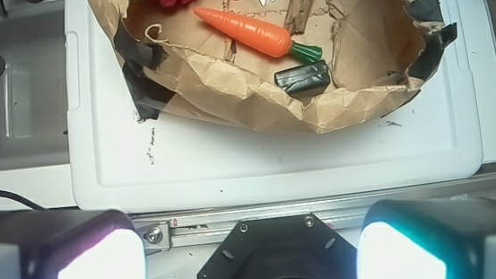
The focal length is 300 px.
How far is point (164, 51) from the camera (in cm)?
18.3
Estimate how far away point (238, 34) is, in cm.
28.4
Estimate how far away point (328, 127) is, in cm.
18.2
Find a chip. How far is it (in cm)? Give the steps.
Position in the image: (301, 2)
Endpoints: (289, 1), (310, 8)
Span in the image = √((310 - 289)² + (8 - 1)²) = 22 px
True span ≈ 2.3 cm
Depth = focal length · true span / span in the image = 300 · 2.3 / 22 = 31.4 cm
